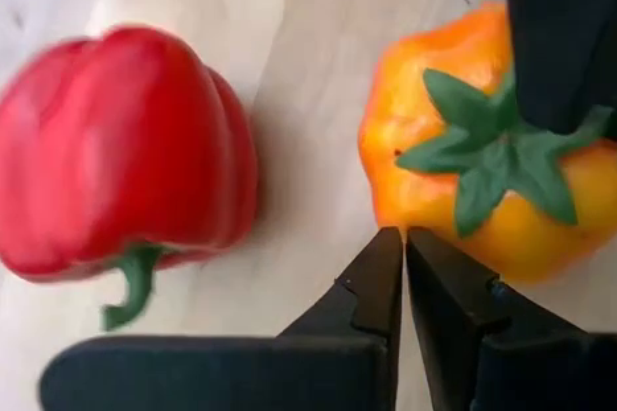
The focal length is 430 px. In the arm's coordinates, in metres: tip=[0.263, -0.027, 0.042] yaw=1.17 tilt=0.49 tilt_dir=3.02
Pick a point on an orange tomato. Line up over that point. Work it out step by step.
Orange tomato: at (502, 153)
Spot straight below the gripper: (408, 244)
Error right in the picture ≈ 0.026 m
Error up in the picture ≈ 0.024 m
Picture right, in the arm's axes = (cos(yaw), sin(yaw)) = (cos(1.17), sin(1.17)) = (0.390, 0.921)
Picture up, in the arm's axes = (-sin(yaw), cos(yaw)) = (-0.921, 0.390)
Move = error right × picture right + error up × picture up = 0.026 × (0.390, 0.921) + 0.024 × (-0.921, 0.390) = (-0.012, 0.033) m
Target = tip + move = (0.263, -0.027) + (-0.012, 0.033) = (0.251, 0.006) m
Length of the move = √((-0.012)² + 0.033²) = 0.035 m
Lined up already (within 0.02 m)? 0.035 ≥ 0.02, so no
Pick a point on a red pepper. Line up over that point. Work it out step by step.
Red pepper: at (112, 153)
Spot straight below the gripper: (408, 244)
Error right in the picture ≈ -0.075 m
Error up in the picture ≈ 0.026 m
Picture right, in the arm's axes = (cos(yaw), sin(yaw)) = (cos(1.17), sin(1.17)) = (0.390, 0.921)
Picture up, in the arm's axes = (-sin(yaw), cos(yaw)) = (-0.921, 0.390)
Move = error right × picture right + error up × picture up = -0.075 × (0.390, 0.921) + 0.026 × (-0.921, 0.390) = (-0.053, -0.059) m
Target = tip + move = (0.263, -0.027) + (-0.053, -0.059) = (0.210, -0.086) m
Length of the move = √((-0.053)² + (-0.059)²) = 0.079 m
Lined up already (within 0.02 m)? 0.079 ≥ 0.02, so no
